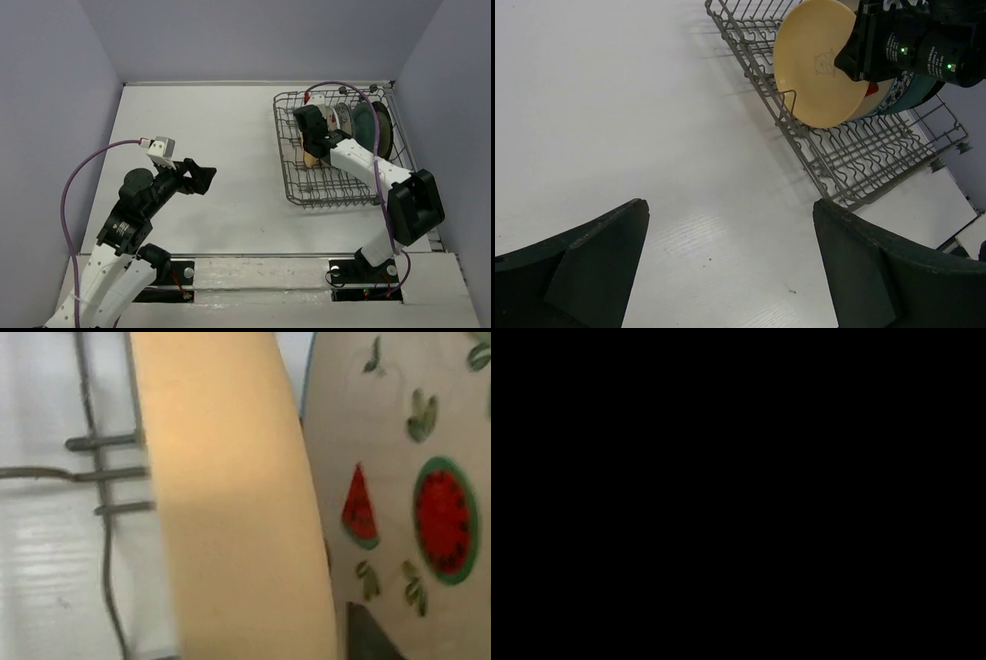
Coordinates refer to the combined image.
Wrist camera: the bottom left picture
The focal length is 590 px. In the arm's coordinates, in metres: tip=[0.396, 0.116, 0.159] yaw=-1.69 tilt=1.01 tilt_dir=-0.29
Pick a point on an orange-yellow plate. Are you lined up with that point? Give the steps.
Orange-yellow plate: pixel (231, 525)
Where the gripper would land if it went straight down: (249, 619)
Error right in the picture ≈ -0.026 m
Error up in the picture ≈ 0.013 m
Picture right, in the arm's axes = (cos(yaw), sin(yaw)) = (cos(-1.69), sin(-1.69)) = (-0.119, -0.993)
Picture up, in the arm's axes = (-sin(yaw), cos(yaw)) = (0.993, -0.119)
Move = error right × picture right + error up × picture up = -0.026 × (-0.119, -0.993) + 0.013 × (0.993, -0.119) = (0.016, 0.024) m
Goal = tip + move = (0.396, 0.116) + (0.016, 0.024) = (0.412, 0.140) m
Distance to move = √(0.016² + 0.024²) = 0.029 m
Lined up (within 0.02 m)? 0.029 ≥ 0.02, so no
